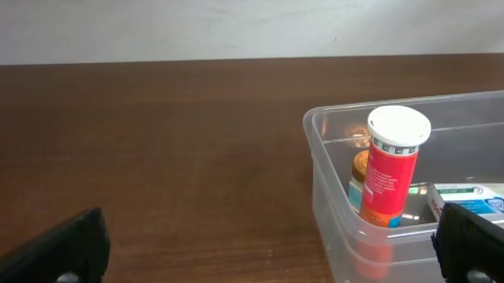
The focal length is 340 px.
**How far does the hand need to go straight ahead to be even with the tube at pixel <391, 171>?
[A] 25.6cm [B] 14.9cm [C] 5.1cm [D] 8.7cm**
[D]

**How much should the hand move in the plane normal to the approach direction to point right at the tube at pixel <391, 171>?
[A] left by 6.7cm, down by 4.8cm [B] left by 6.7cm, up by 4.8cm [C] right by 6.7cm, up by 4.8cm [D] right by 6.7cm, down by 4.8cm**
[D]

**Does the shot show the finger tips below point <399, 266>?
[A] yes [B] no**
[B]

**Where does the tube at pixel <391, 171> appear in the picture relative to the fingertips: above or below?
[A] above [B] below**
[A]

